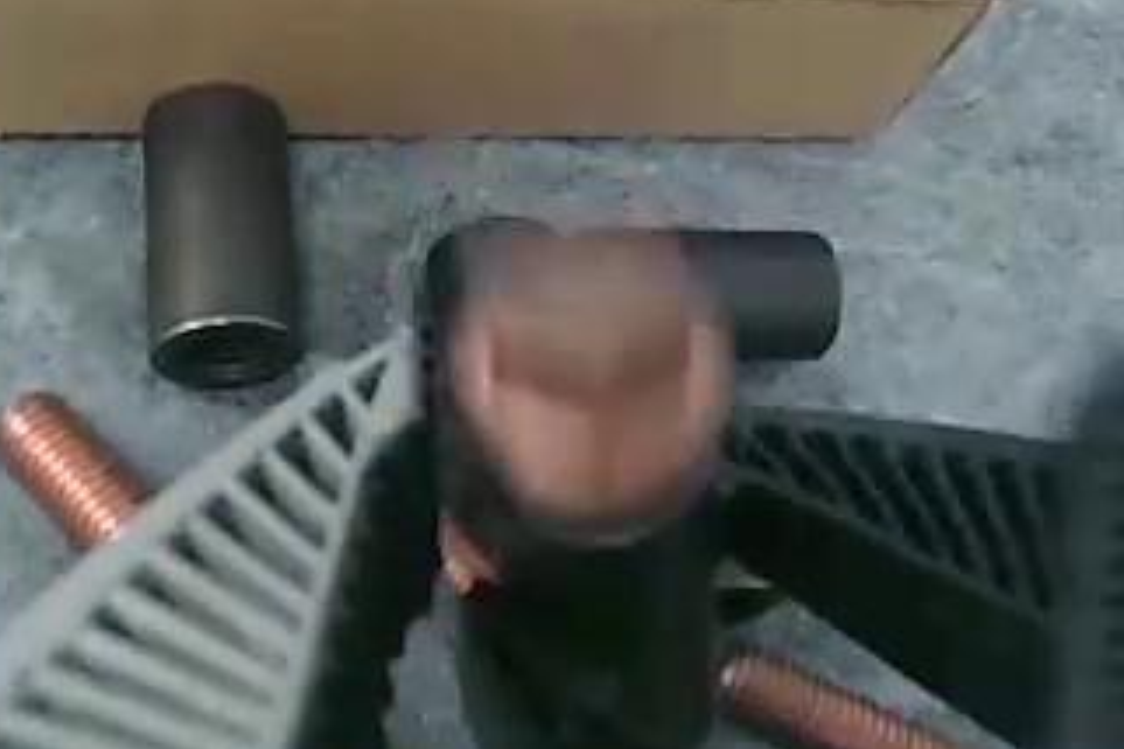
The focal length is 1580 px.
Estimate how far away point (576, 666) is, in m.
0.13
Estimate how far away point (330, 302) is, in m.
0.23
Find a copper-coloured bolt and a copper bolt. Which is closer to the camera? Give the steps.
Copper-coloured bolt: at (590, 358), depth ≈ 11.4 cm
Copper bolt: at (782, 698), depth ≈ 19.5 cm
Depths: 11.4 < 19.5
Closer to the camera: copper-coloured bolt
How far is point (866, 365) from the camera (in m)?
0.25
